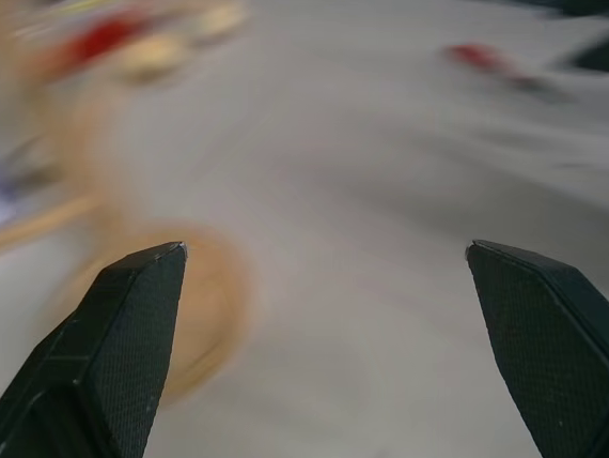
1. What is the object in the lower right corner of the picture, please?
It is a dark gripper finger with a textured inner surface.
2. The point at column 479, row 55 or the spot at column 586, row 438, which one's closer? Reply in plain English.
The spot at column 586, row 438 is the nearer one.
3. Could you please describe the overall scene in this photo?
The photo looks out over a pale grey surface that is strongly blurred, with the dark, textured fingers of a gripper in sharper focus at the lower left and right. A round tan object and other tan shapes lie along the left side. Small blurred red items appear toward the top left and top right.
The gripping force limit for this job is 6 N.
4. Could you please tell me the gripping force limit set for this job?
The gripping force limit for this job is 6 N.
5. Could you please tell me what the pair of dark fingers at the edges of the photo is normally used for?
Gripping and holding objects.
